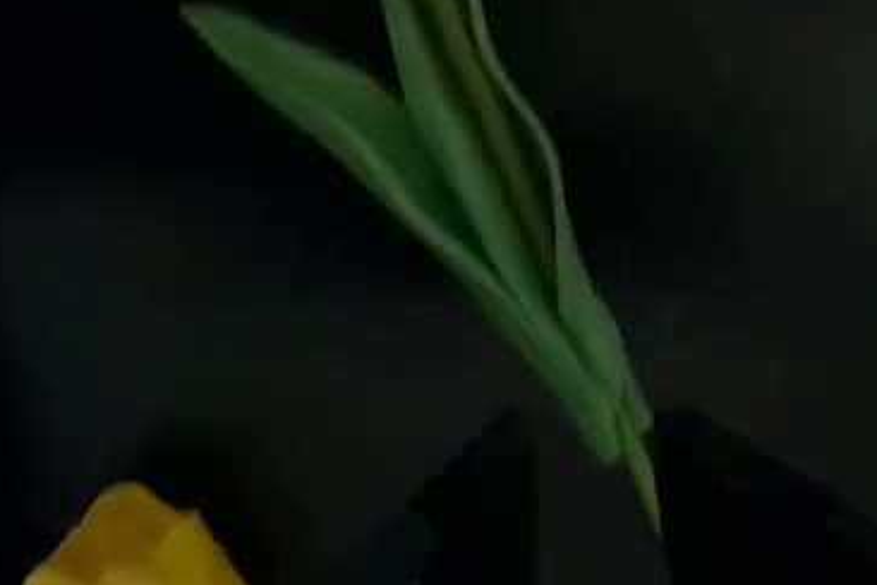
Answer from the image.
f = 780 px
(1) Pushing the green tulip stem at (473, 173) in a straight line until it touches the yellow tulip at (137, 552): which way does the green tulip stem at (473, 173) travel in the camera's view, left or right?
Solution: Left.
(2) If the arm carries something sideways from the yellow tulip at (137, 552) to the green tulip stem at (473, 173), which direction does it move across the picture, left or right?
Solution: Right.
